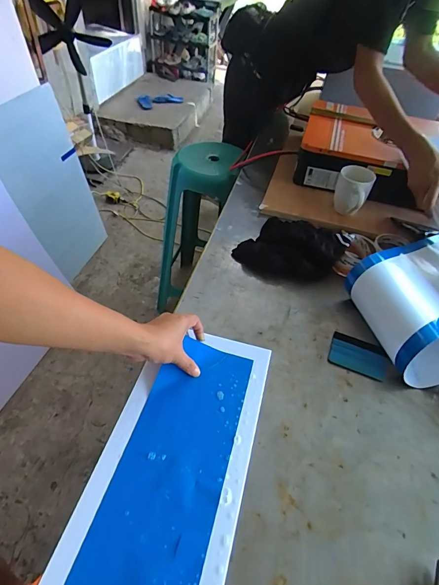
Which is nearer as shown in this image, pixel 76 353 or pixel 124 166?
pixel 76 353

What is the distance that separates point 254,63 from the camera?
42.37 inches

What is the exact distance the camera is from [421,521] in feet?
1.544

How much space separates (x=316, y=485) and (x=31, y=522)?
0.983m

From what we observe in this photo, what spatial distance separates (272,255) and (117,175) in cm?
178.9

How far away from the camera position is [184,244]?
5.782 feet

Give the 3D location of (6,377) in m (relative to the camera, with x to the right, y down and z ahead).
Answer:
(-0.764, 0.304, 1.283)

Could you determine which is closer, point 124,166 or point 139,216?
point 139,216

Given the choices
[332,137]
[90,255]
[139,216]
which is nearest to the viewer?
[332,137]

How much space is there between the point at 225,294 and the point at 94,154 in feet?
6.040

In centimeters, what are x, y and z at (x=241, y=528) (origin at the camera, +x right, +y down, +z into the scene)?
(2.8, 29.7, 44.9)

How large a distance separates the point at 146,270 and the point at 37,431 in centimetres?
85.8

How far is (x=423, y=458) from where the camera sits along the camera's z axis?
1.717 feet

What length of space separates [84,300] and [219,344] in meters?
0.266

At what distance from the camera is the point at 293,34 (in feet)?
3.359

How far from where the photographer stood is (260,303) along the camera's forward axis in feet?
2.338

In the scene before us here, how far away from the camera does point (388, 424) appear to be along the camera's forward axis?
1.828 feet

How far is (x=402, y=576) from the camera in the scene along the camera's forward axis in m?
0.429

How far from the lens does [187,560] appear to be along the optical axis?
421 millimetres

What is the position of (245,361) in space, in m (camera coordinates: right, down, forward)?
(0.045, 0.118, 0.608)

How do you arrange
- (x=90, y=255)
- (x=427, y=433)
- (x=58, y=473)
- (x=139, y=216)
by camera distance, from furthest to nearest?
(x=139, y=216) → (x=90, y=255) → (x=58, y=473) → (x=427, y=433)

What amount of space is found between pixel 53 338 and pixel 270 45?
105.4 cm

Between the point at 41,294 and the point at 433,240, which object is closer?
the point at 41,294
